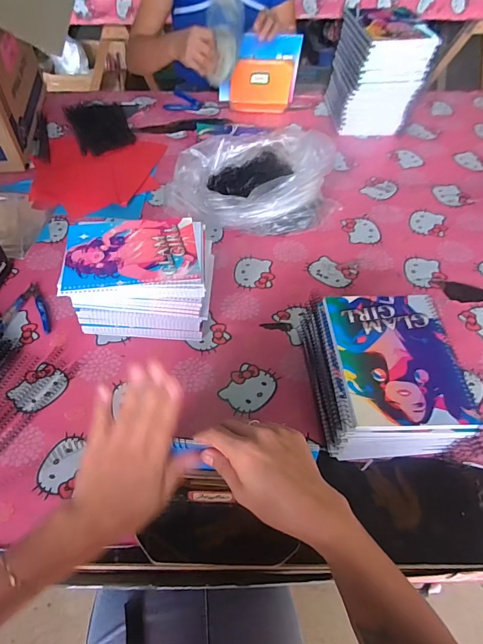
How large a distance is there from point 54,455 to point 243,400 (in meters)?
0.279

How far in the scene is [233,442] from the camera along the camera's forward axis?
332 millimetres

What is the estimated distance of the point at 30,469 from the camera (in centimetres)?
47.7

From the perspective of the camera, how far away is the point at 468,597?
1.195 metres

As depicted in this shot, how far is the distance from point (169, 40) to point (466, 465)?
1178 millimetres

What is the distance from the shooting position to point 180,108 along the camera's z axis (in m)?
1.150

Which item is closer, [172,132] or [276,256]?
[276,256]

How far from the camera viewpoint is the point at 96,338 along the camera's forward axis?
24.45 inches

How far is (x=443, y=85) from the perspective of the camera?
2.405 m

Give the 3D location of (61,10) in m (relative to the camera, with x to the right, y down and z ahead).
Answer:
(-0.404, -0.684, 0.900)

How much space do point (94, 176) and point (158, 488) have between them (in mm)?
788

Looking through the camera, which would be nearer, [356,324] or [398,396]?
[398,396]

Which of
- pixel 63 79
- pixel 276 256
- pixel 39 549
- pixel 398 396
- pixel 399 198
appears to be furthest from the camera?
pixel 63 79

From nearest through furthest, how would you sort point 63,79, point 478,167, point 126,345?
point 126,345 < point 478,167 < point 63,79

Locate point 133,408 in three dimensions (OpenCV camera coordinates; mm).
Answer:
(-101, 81, 342)

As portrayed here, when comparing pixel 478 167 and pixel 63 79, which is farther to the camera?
pixel 63 79

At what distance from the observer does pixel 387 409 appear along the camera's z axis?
0.456 meters

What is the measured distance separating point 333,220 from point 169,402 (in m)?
0.635

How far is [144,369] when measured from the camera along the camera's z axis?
34.4 centimetres

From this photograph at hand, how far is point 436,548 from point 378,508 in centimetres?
7.5

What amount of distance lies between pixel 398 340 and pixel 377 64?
76.4 cm

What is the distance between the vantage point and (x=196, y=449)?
1.191 feet

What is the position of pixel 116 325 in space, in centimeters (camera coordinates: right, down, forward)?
(-20.4, 0.8, 61.3)
